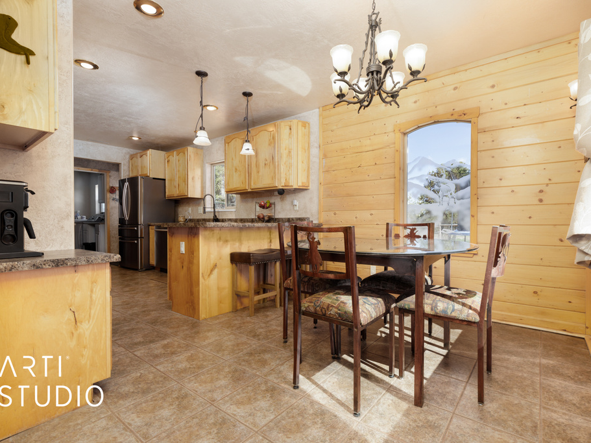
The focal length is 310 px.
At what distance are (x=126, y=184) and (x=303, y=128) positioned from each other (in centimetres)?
378

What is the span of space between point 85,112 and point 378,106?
13.2 ft

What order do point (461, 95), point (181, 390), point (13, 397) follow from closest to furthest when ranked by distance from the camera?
point (13, 397), point (181, 390), point (461, 95)

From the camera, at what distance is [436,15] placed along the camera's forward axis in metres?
2.28

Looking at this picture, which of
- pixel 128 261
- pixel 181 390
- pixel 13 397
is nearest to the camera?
pixel 13 397

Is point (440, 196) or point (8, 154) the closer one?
point (8, 154)

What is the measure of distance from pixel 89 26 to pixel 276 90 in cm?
183

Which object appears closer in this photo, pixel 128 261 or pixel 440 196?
pixel 440 196

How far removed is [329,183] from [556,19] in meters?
2.57

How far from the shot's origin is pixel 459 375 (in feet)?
5.92

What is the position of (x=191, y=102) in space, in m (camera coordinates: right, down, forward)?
(-1.35, -1.56, 4.10)

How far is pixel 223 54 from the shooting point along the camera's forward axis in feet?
9.53

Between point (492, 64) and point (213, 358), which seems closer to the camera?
point (213, 358)

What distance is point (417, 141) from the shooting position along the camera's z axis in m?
3.35

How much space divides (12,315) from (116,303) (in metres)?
2.36

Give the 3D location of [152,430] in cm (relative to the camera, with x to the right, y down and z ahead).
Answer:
(-63, 93, 140)

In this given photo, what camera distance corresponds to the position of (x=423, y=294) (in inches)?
64.2

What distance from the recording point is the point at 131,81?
3.50 meters

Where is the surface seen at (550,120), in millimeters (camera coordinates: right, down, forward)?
(2149, -846, 2512)

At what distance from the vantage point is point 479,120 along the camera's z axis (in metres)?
2.87

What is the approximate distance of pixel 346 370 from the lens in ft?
6.27

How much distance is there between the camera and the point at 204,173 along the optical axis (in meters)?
6.00

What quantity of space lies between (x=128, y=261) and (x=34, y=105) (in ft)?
16.8
